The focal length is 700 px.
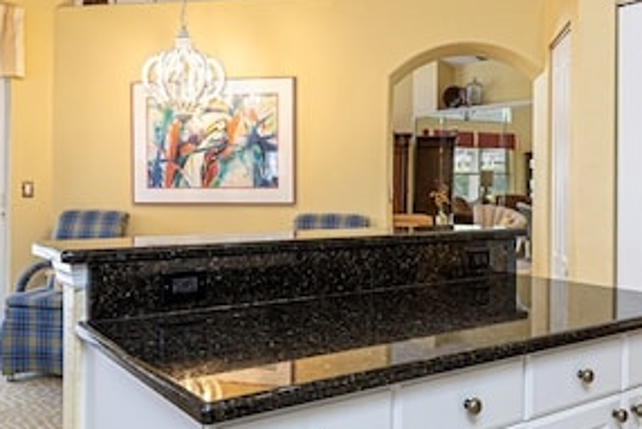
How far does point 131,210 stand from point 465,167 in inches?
300

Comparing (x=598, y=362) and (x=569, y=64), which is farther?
(x=569, y=64)

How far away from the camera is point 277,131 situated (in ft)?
17.5

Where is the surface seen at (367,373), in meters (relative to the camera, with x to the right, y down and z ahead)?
(0.08, 0.28, 1.27)

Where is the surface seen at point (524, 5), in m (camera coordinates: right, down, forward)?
(1.45, -1.51, 5.05)

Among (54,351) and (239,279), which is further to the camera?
(54,351)

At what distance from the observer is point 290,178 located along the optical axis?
535cm

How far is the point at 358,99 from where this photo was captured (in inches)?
208

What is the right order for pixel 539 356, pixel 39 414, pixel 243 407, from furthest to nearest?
pixel 39 414 > pixel 539 356 > pixel 243 407

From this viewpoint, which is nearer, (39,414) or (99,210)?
(39,414)

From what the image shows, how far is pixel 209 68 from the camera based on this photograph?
15.2ft

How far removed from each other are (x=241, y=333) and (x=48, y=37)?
4.37 metres

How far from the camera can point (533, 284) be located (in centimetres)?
235

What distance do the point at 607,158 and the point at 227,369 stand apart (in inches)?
100

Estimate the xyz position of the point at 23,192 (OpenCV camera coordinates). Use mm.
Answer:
(-2240, -171, 5096)

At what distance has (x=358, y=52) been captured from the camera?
5.27m

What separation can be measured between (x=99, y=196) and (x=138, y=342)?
13.6 ft

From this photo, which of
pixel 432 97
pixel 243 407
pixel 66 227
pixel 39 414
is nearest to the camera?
pixel 243 407

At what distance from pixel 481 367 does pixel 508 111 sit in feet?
34.5

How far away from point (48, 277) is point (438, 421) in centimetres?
403

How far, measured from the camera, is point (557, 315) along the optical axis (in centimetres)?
184

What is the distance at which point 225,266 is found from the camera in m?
1.79

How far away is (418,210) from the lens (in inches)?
443
